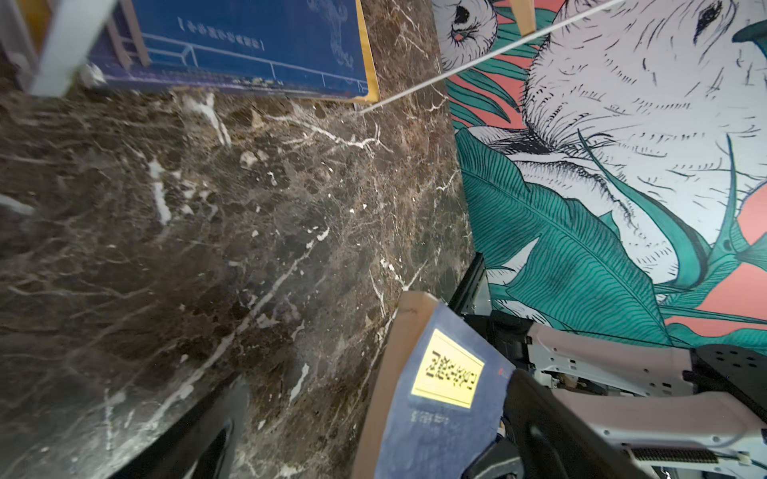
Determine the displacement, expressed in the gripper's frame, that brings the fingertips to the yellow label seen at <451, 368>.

Right: 0.045 metres, down: 0.047 metres, forward: 0.043 metres

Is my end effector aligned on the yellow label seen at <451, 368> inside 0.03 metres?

Nope

